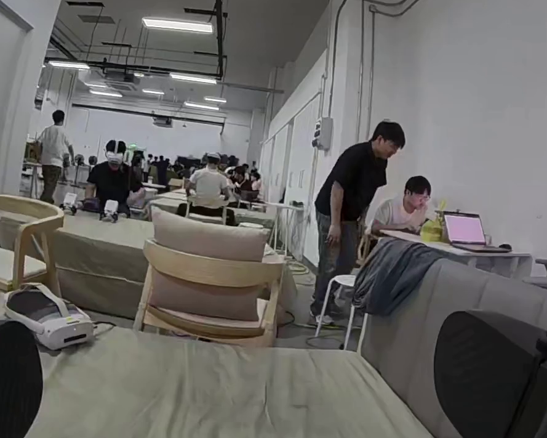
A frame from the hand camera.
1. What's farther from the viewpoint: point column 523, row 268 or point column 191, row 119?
point column 191, row 119
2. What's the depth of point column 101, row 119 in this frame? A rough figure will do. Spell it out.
six hundred eighty-two centimetres
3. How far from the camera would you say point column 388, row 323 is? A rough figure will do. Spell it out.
ninety-four centimetres
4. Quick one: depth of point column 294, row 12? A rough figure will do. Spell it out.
seven hundred twelve centimetres
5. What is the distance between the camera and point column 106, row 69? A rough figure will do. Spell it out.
six hundred forty-eight centimetres
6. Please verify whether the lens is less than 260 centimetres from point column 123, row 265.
yes
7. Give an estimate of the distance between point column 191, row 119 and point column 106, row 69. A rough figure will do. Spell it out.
two hundred twenty-two centimetres
